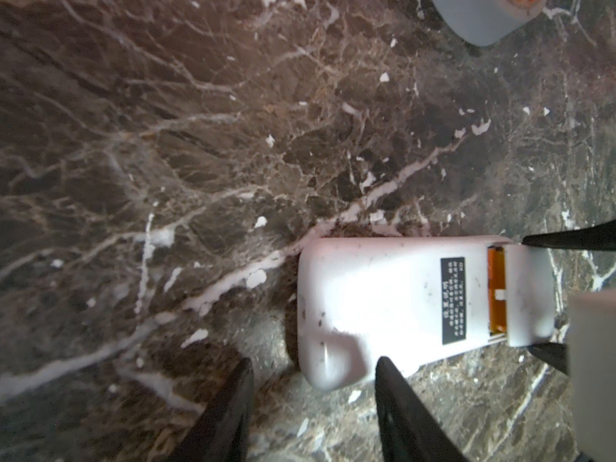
Taking the spot at [171, 108] as the reference, the orange strip near [496, 295] is farther away by 4.3 cm.
The spot at [46, 314] and the spot at [430, 333] differ in depth, and the closer of them is the spot at [46, 314].
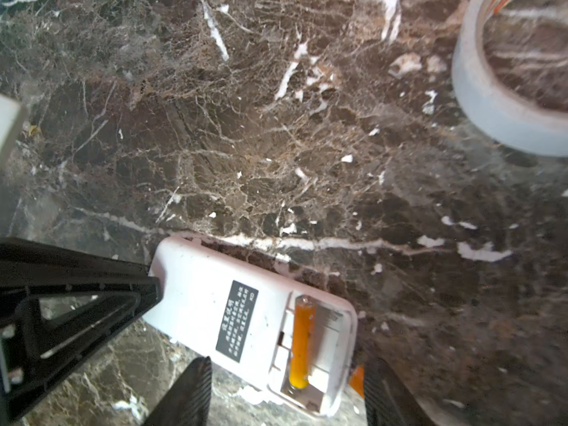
The remote control near [218, 296] and the white tape roll near [496, 93] differ in depth, and the closer of them is the white tape roll.
